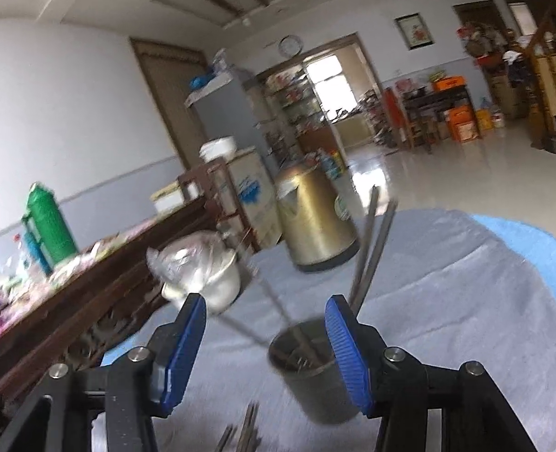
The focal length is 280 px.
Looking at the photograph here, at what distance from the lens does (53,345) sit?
0.418 m

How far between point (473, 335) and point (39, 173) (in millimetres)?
1944

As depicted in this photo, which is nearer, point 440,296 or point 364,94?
point 440,296

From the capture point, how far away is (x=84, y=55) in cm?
162.2

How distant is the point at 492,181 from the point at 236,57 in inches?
161.10

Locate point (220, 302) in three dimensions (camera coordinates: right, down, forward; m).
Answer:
(-0.115, 0.156, 0.557)

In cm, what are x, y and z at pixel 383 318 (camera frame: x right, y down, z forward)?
(14.8, 12.8, 36.4)

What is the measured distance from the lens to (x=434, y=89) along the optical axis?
123.45 inches

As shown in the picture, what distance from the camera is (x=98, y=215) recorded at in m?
1.584

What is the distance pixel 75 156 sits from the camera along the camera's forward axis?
149.0cm

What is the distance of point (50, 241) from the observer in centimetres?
74.5

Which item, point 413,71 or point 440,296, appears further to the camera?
point 413,71

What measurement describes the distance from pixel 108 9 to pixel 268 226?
8.206ft

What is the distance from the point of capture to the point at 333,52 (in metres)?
3.896

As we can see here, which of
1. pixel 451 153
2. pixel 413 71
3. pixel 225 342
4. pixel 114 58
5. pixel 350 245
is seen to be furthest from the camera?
pixel 413 71

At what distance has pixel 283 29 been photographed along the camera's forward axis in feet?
12.234

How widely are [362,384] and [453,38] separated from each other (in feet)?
16.503

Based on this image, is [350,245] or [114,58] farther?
[114,58]

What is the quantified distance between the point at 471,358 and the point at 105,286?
723 millimetres

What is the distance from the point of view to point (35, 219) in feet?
2.350

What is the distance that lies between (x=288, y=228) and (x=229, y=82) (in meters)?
2.632

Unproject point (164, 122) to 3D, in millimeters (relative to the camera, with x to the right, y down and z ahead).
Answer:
(-1076, -994, 2441)

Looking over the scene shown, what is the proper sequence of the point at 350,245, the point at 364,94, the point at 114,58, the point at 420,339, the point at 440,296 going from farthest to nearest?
the point at 364,94, the point at 114,58, the point at 350,245, the point at 440,296, the point at 420,339
